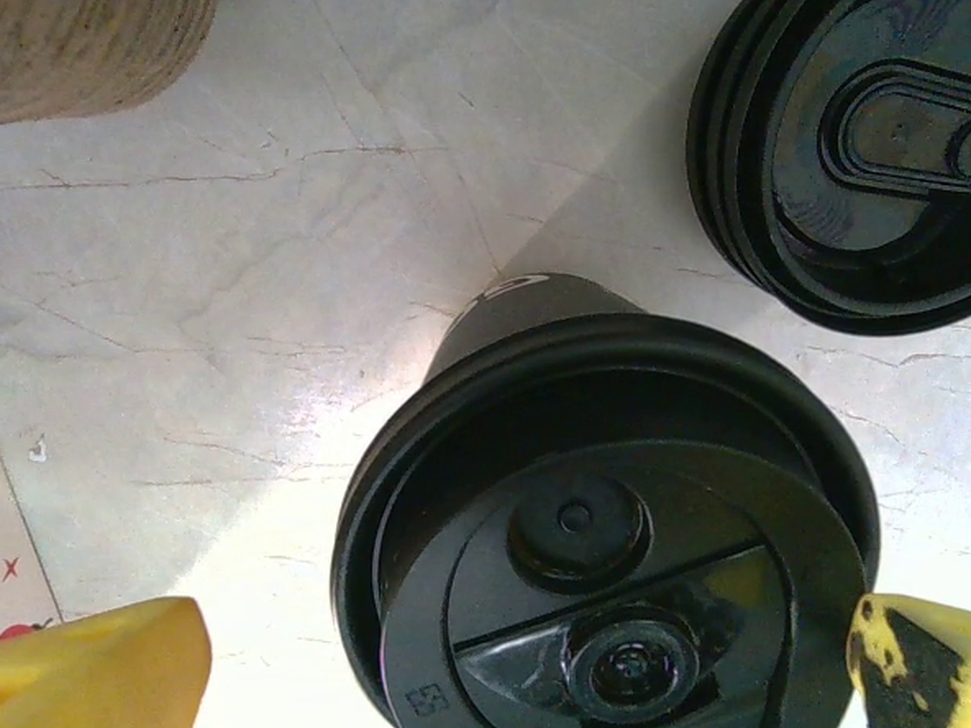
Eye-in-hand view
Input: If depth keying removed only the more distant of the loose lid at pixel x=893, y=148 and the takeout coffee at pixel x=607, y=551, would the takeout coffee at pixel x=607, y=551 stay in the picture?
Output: Yes
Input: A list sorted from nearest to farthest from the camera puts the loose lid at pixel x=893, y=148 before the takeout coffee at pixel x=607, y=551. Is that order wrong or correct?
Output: Wrong
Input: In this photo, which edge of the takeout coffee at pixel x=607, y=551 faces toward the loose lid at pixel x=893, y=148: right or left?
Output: Right
